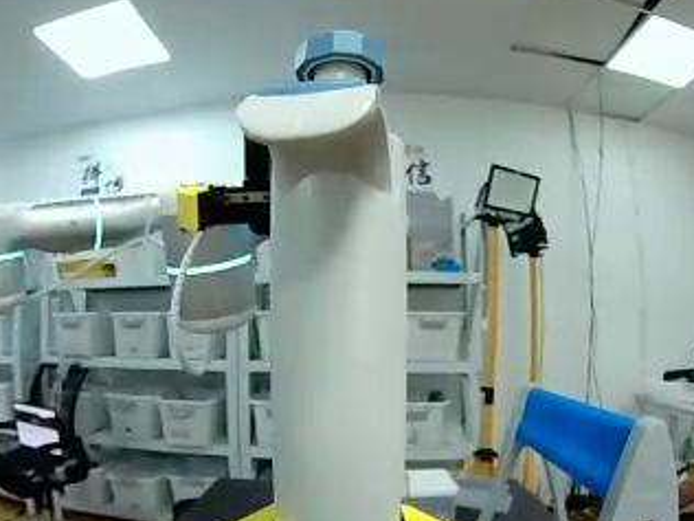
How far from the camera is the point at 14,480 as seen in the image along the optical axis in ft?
4.685

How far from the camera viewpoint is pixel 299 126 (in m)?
0.074

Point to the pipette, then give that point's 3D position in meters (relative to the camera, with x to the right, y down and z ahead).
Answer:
[334, 425], at (-0.002, 0.027, 0.072)

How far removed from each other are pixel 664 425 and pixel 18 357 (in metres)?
2.853

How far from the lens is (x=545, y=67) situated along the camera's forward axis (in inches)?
95.16

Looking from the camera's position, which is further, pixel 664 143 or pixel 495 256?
pixel 664 143

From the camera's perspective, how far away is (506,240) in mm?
2614

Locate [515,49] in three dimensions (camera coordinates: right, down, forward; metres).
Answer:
(0.919, -1.213, 2.292)

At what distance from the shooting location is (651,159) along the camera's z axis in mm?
2779

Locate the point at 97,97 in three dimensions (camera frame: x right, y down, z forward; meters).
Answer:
(-1.643, -1.162, 2.675)

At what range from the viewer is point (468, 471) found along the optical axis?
1.890m

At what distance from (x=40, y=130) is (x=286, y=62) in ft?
6.729

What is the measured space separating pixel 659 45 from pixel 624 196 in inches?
44.85

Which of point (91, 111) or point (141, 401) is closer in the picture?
point (141, 401)

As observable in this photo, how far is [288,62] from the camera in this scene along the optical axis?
2.543 m

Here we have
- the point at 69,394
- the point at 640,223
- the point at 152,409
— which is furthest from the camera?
the point at 640,223

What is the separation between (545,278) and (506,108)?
3.752 ft

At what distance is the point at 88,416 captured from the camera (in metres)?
2.102
